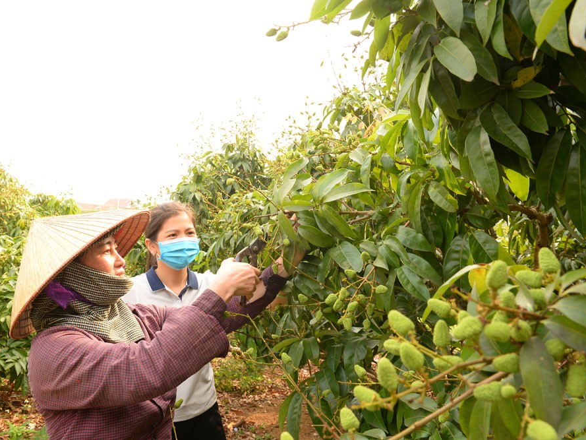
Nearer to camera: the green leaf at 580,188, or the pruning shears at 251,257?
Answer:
the green leaf
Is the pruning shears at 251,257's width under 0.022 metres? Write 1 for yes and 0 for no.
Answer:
0
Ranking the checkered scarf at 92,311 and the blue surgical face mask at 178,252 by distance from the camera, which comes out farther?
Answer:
the blue surgical face mask
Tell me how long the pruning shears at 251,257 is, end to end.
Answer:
about 0.17 metres
